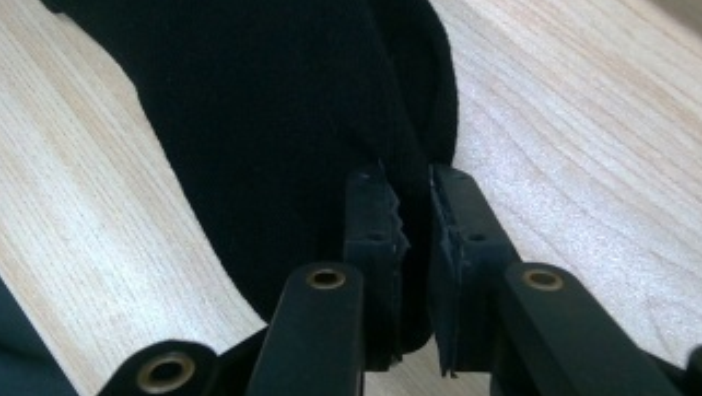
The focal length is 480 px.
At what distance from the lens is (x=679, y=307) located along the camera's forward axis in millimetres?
116

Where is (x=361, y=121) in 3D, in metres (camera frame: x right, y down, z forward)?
(0.002, -0.016, 0.099)

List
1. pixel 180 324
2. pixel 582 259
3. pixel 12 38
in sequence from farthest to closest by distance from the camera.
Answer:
pixel 12 38, pixel 180 324, pixel 582 259

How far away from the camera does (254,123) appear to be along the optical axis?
118mm

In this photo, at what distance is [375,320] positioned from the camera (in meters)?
0.072

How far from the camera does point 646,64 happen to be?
0.404ft

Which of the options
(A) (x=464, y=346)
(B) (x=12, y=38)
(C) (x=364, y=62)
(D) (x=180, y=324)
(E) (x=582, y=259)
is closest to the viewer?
(A) (x=464, y=346)

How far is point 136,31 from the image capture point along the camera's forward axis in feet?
0.468

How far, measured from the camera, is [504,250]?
6.7 cm

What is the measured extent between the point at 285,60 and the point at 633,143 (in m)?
0.092

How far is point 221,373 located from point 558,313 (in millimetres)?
41

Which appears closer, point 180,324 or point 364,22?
point 364,22

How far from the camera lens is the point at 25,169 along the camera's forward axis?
16.0 centimetres

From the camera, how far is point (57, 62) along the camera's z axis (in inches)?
6.43

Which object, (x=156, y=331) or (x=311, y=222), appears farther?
(x=156, y=331)

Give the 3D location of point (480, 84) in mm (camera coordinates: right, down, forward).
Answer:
(37, -32, 132)

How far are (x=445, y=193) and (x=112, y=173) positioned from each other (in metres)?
0.116

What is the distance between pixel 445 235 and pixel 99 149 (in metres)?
0.127

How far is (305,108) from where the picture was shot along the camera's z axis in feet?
0.355

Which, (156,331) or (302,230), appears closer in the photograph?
(302,230)

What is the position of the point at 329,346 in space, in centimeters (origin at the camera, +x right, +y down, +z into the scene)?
(-0.2, 1.7, 5.5)

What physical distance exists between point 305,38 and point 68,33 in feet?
0.343
